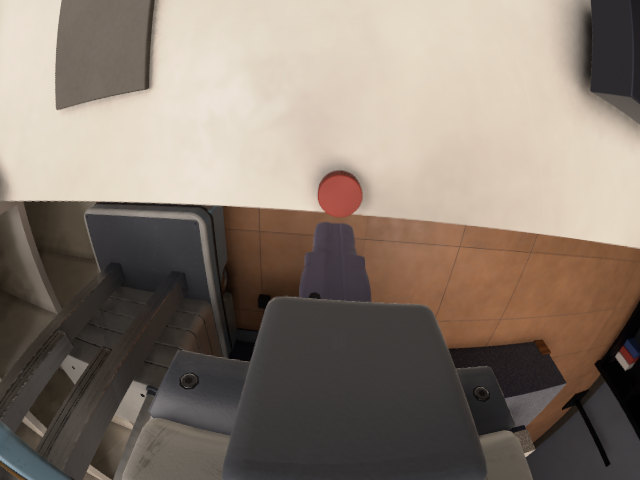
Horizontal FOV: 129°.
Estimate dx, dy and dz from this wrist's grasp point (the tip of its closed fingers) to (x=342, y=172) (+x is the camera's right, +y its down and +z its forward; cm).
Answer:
(0.9, -4.9, 4.3)

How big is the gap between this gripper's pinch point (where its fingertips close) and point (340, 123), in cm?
9.1

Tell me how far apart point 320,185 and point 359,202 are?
1.26 inches

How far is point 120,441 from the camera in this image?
1.071m

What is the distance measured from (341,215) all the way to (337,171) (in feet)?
0.111

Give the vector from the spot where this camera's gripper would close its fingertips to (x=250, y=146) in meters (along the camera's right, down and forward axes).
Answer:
(-0.062, -0.071, 0.042)

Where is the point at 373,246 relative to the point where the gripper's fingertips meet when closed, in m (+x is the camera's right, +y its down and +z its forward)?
(0.197, 0.027, 0.908)

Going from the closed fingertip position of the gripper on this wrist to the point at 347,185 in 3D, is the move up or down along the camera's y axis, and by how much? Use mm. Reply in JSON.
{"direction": "up", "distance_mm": 37}

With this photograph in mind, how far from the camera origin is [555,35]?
144 millimetres

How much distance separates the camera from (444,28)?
0.526 ft

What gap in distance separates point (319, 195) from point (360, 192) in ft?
0.100

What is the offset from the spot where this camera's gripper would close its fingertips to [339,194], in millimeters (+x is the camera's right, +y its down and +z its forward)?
(6, -31, 41)

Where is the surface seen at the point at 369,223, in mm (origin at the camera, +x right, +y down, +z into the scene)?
(182, -61, 1035)

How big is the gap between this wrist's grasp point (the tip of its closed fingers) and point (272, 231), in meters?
0.916

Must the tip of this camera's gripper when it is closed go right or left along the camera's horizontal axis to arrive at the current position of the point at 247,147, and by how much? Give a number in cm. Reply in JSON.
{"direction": "left", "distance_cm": 6.5}

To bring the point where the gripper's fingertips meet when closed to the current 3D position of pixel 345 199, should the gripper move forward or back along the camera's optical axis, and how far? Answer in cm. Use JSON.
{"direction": "forward", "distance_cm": 4.3}

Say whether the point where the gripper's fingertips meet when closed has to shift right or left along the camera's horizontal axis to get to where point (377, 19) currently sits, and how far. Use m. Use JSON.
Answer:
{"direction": "right", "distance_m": 0.034}

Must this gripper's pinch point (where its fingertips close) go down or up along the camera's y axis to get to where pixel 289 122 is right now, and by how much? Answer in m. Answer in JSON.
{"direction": "up", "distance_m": 0.086}

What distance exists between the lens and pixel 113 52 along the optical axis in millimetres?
163

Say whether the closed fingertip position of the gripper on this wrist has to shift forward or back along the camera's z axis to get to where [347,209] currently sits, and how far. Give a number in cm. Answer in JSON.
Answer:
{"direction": "forward", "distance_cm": 4.6}
